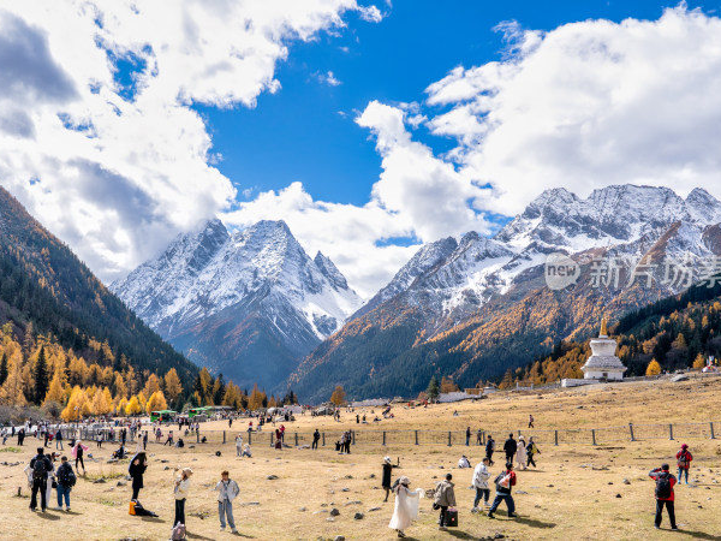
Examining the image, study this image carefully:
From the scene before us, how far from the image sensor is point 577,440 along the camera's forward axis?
5069 cm

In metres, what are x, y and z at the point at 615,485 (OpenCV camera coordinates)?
(11.40, 9.62, 26.84)

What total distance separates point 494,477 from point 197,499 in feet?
49.9

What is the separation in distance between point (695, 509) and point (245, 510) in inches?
663

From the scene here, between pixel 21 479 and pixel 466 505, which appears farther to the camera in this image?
pixel 21 479

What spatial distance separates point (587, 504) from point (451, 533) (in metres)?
6.77

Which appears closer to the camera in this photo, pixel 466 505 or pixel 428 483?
pixel 466 505

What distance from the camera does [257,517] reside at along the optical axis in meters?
22.3

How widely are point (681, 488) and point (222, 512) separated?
19.5 meters

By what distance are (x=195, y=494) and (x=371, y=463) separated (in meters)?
15.2

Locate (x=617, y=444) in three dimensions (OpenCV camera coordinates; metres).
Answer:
(19.47, 13.24, 45.65)

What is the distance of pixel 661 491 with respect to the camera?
19009 millimetres

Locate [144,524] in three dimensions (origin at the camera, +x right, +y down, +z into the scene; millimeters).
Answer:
(-7436, 8746, 19744)

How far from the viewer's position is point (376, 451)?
49353 millimetres

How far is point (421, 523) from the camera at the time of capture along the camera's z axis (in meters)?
20.6

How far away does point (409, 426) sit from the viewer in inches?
2900

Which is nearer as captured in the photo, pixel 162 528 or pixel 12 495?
pixel 162 528

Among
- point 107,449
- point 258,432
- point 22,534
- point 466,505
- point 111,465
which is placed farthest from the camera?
point 258,432

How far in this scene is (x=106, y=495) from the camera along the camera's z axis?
87.6ft

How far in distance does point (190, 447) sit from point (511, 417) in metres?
41.1

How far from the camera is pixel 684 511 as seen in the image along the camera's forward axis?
70.1 feet

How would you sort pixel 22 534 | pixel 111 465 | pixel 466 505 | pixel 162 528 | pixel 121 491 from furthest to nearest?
pixel 111 465
pixel 121 491
pixel 466 505
pixel 162 528
pixel 22 534

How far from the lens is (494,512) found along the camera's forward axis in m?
21.7
